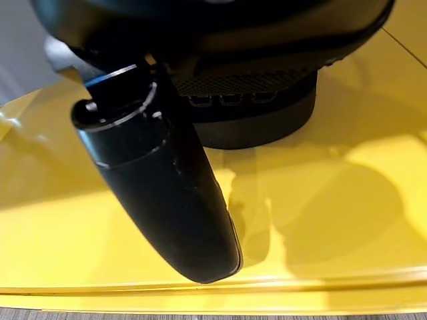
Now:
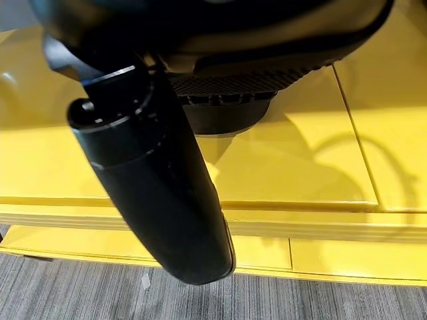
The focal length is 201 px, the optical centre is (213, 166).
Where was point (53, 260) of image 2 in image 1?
[94, 315]
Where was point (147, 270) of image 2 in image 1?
[194, 316]
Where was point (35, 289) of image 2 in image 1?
out of view
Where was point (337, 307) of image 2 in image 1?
out of view
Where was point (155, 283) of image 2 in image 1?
out of view
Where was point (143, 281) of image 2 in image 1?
out of view
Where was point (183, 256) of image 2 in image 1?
on the gripper
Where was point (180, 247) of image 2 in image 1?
on the gripper
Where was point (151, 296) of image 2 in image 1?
out of view
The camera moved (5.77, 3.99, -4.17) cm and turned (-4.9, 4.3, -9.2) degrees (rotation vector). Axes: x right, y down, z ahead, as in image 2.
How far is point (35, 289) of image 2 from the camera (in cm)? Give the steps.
In image 1: out of view, so can't triangulate
Depth ≈ 73.6 cm
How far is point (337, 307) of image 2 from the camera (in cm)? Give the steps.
In image 1: out of view, so can't triangulate
Depth ≈ 58.6 cm
